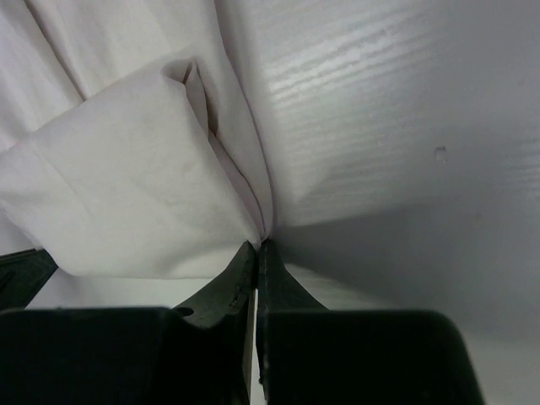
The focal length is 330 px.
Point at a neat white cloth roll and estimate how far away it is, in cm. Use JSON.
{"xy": [122, 186], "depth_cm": 16.4}
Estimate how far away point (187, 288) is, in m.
0.205
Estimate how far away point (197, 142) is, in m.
0.129
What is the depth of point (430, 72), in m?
0.089
